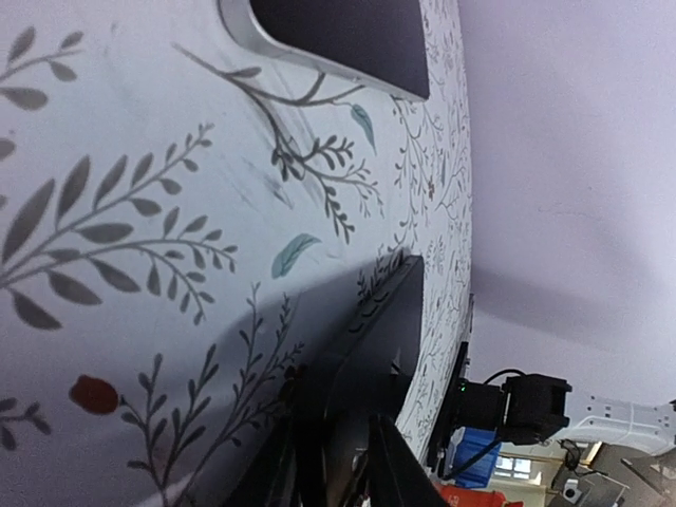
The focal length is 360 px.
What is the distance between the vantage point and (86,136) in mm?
43

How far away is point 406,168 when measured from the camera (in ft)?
0.60

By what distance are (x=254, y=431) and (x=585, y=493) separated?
0.95 metres

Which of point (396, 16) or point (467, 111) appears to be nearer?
point (396, 16)

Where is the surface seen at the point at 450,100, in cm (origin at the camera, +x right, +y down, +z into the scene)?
(10.8, -13.8, 30.7)

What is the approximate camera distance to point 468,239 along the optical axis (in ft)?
1.55

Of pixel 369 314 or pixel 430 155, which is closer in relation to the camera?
pixel 369 314

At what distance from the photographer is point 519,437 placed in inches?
13.81

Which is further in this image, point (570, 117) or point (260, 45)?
point (570, 117)

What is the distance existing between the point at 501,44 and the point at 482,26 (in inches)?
1.48

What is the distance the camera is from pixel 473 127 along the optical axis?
1.580 feet

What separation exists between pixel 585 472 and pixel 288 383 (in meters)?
0.92

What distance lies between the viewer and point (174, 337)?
6.2cm

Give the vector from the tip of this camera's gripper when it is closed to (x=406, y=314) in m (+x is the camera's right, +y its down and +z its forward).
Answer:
(0.032, -0.022, 0.067)

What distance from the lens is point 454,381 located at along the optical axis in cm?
42.5

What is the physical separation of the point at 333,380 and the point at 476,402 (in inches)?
15.89

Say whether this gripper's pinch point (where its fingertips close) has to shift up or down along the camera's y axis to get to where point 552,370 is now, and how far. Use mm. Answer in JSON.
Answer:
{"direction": "down", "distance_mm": 177}

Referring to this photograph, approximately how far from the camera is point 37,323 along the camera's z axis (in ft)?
0.12

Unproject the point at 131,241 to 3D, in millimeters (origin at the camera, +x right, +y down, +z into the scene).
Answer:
(-33, -1, 53)

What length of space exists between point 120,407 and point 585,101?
0.57 m

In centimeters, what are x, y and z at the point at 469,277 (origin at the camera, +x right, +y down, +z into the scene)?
(20.4, 4.3, 52.1)

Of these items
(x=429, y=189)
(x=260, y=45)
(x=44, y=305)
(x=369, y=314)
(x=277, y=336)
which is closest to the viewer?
(x=44, y=305)

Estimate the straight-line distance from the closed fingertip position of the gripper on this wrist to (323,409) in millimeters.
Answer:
25

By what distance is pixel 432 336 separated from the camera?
28.4cm

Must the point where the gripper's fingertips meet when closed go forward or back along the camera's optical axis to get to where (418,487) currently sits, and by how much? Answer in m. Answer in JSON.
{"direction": "back", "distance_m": 0.035}

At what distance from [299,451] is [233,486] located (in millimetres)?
22

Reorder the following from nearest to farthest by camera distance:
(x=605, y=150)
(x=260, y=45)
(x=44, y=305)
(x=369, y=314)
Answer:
(x=44, y=305) → (x=260, y=45) → (x=369, y=314) → (x=605, y=150)
